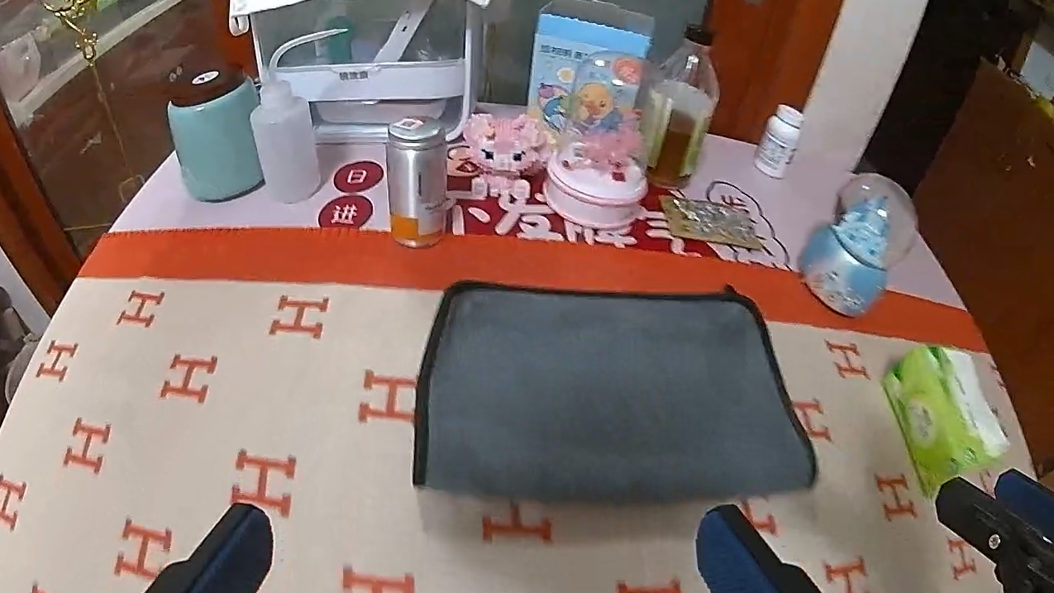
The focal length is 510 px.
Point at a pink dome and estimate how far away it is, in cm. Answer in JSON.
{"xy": [598, 136], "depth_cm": 46.0}
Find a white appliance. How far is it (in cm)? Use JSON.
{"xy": [383, 21], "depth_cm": 44.1}
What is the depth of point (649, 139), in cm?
50.2
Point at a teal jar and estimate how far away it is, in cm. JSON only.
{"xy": [213, 136], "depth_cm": 43.5}
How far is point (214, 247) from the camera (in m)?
0.457
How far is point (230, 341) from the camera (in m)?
0.392
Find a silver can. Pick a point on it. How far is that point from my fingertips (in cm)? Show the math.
Where the fingertips would meet: at (477, 498), depth: about 13.1 cm
Silver can: at (416, 182), depth: about 40.8 cm
Forward = object depth - fingertip depth = 40.8 - 13.1 = 27.7 cm
Right of the fingertips: about -5.2 cm
Down from the fingertips: about -18.9 cm
Straight-line distance = sqrt(forward^2 + right^2 + down^2) = sqrt(27.7^2 + (-5.2)^2 + (-18.9)^2) = 33.9 cm
